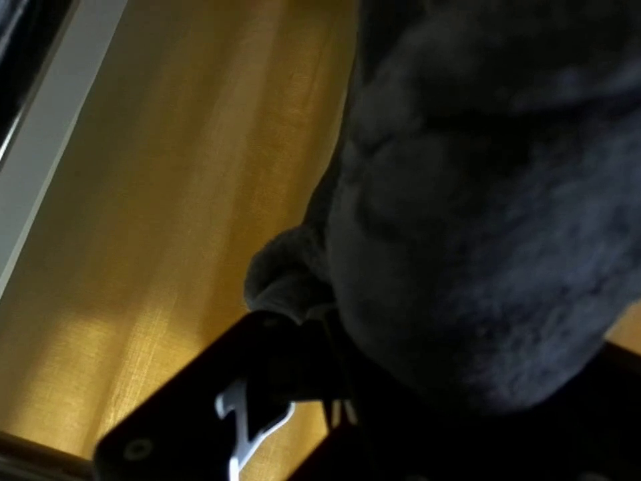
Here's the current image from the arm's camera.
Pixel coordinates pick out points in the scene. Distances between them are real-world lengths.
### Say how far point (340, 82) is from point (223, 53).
about 26.6 centimeters

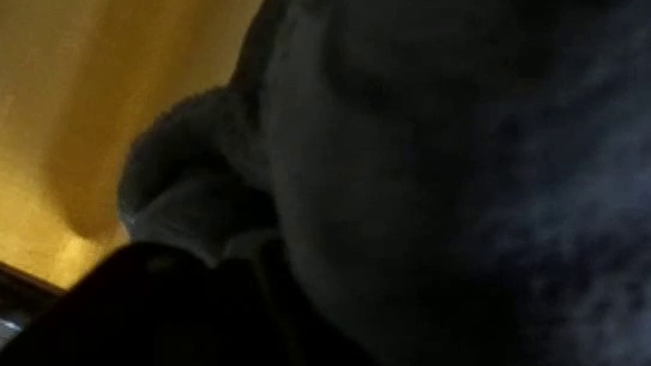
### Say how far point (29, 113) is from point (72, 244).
about 16.9 centimeters

